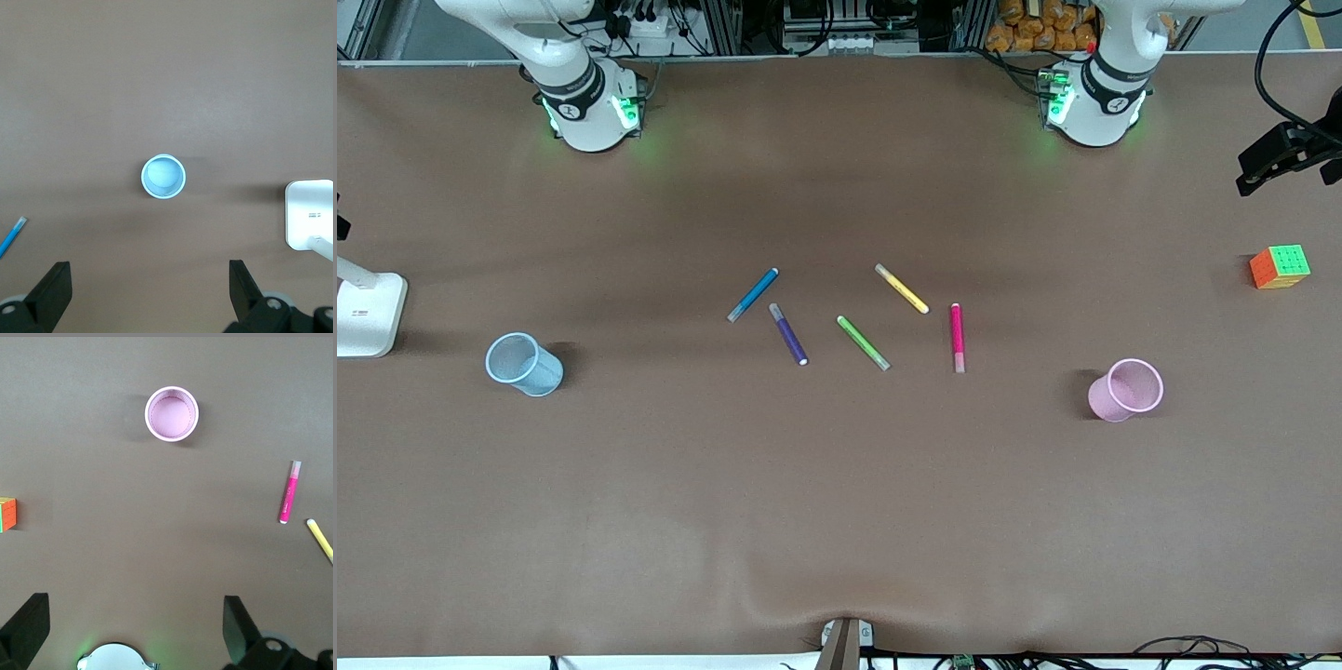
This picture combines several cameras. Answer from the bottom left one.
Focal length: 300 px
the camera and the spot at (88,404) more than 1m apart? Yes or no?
no
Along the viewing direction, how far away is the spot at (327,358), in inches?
22.1in
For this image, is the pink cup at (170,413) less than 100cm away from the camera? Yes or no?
yes
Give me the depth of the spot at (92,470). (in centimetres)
61.4cm
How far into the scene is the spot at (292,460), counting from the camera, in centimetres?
60.7cm
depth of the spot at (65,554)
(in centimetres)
65.8cm
